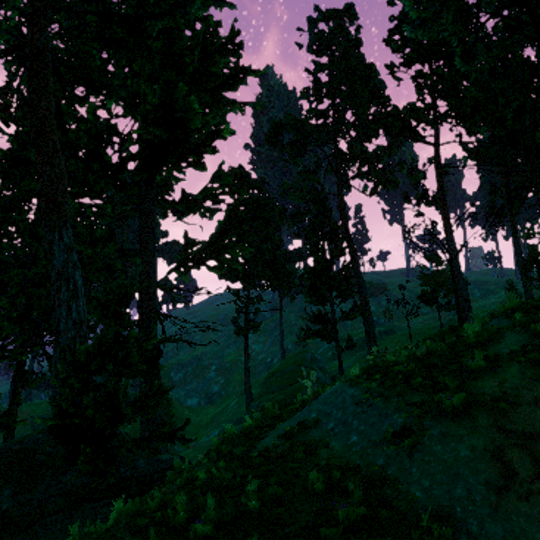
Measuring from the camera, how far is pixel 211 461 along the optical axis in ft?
40.0

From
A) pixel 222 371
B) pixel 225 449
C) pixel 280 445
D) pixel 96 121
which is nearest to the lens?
pixel 280 445

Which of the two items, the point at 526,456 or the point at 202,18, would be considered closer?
the point at 526,456

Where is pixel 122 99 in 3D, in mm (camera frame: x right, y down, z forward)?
(-13410, -16188, 45147)

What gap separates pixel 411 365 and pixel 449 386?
0.97 meters

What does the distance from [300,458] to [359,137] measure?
142 feet

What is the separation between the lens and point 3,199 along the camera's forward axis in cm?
2875

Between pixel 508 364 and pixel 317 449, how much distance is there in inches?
151

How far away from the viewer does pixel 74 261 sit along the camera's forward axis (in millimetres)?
24423

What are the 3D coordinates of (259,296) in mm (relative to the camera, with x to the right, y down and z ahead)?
(-580, 2112, 43582)

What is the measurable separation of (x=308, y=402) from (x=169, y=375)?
239 feet

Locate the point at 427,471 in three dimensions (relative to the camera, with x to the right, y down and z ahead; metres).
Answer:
(2.24, 2.77, 6.71)

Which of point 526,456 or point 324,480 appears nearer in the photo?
point 526,456

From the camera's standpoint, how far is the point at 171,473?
13493mm

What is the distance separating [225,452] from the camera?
11.7 metres

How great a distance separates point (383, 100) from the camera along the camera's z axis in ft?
140

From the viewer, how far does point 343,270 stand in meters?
36.7

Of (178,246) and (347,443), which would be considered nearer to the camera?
(347,443)

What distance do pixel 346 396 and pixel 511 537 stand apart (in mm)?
4515

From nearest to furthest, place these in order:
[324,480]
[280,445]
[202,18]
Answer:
[324,480]
[280,445]
[202,18]

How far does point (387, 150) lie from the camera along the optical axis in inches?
1556

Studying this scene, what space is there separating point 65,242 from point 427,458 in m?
21.4

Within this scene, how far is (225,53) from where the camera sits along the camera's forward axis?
38173mm
